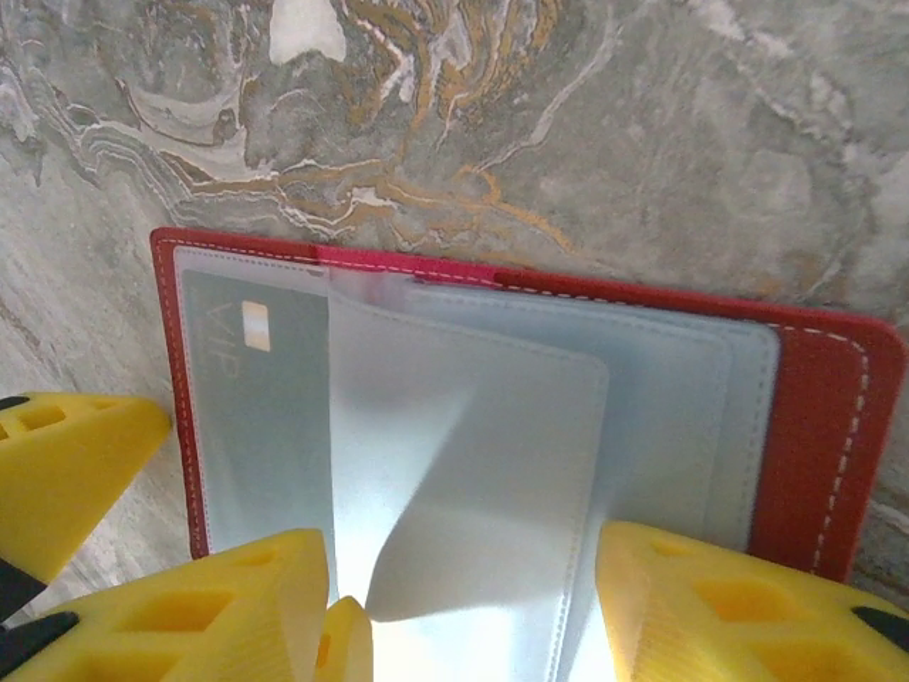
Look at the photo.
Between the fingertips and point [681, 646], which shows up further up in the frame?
the fingertips
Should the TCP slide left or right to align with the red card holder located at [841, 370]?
right
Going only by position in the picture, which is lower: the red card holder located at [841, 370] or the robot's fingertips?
the robot's fingertips
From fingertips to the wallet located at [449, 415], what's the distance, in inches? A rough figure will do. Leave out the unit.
1
